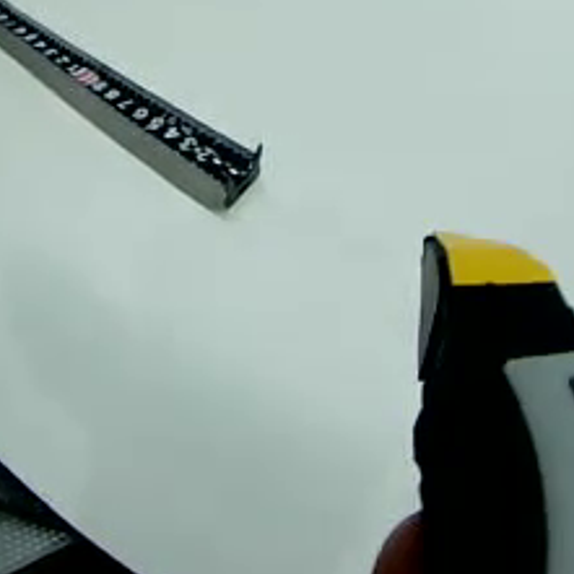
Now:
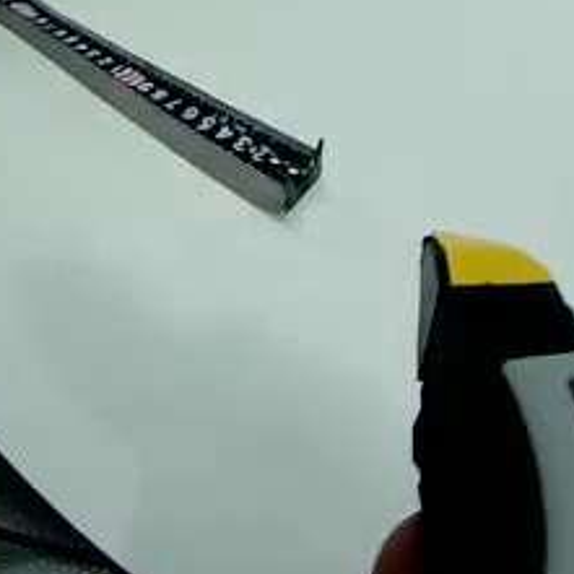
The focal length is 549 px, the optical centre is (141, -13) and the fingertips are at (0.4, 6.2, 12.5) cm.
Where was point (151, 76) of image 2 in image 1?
[105, 76]
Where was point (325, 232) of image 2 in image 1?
[265, 231]
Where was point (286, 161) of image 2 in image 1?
[227, 162]
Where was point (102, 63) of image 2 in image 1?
[59, 61]
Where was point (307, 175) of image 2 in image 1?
[246, 176]
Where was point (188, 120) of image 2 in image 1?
[138, 120]
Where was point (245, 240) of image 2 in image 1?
[189, 237]
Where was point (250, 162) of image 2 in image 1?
[195, 162]
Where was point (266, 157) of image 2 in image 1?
[209, 157]
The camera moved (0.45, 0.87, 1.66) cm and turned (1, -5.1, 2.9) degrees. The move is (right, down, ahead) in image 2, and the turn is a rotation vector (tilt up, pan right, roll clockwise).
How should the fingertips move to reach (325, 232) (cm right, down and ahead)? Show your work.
Same point in image 1: (265, 231)
Lens distortion: too large to triangulate
Estimated depth ~ 19.0 cm
Right of the camera ~ 7.2 cm
Down from the camera ~ 9.5 cm
From the fingertips = (right, down, depth) - fingertips = (7.2, 9.5, 19.0) - (0.4, 6.2, 12.5) = (6.8, 3.3, 6.5) cm
Would the fingertips close on that exact spot? no
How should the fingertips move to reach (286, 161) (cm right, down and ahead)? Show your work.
Same point in image 1: (227, 162)
Lens distortion: too large to triangulate
Estimated depth ~ 20.6 cm
Right of the camera ~ 5.8 cm
Down from the camera ~ 6.9 cm
From the fingertips = (right, down, depth) - fingertips = (5.8, 6.9, 20.6) - (0.4, 6.2, 12.5) = (5.4, 0.7, 8.1) cm
Would the fingertips close on that exact spot? no
